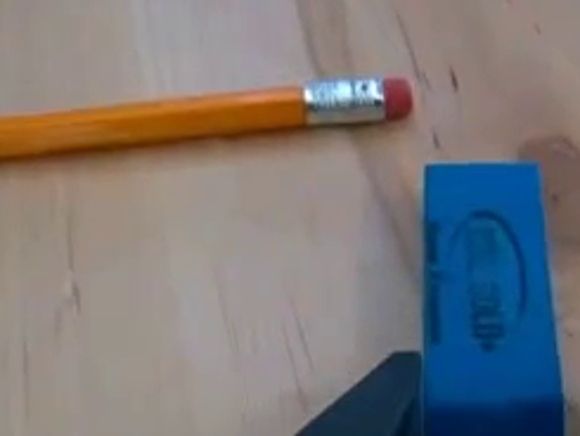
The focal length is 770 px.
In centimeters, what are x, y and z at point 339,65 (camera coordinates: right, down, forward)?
(1.0, -3.0, 15.4)

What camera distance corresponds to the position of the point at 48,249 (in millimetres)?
138

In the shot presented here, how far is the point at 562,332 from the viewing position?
11.2 cm

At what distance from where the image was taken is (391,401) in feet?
0.276

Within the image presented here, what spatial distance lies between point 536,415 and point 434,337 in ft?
0.058

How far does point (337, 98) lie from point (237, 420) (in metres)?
0.062

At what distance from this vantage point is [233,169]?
0.142 m

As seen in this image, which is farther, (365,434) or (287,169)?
(287,169)

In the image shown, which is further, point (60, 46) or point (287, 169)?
point (60, 46)

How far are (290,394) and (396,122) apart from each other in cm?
5.6

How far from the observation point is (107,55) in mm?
166

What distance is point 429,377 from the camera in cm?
10.2

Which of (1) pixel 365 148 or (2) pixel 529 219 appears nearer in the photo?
(2) pixel 529 219

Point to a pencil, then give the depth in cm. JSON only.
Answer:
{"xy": [31, 131], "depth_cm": 15.0}

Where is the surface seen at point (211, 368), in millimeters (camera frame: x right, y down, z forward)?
(-11, 23, 118)

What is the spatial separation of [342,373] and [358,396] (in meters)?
0.028

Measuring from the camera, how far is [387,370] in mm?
95

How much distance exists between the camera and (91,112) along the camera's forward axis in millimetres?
149
